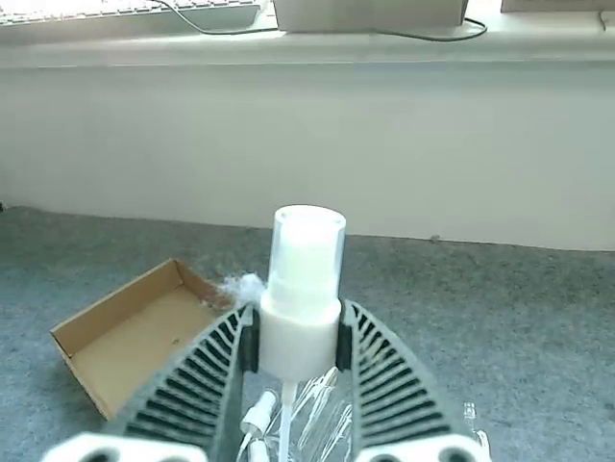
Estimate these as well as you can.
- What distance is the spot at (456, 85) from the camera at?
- Approximately 44.6 centimetres.
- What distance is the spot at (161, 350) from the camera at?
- Approximately 46.7 centimetres.
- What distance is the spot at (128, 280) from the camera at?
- Approximately 56.7 centimetres.
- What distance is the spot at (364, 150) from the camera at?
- Approximately 51.8 centimetres.
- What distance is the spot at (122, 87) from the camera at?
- Approximately 54.4 centimetres.
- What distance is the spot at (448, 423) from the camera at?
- Approximately 8.1 centimetres.
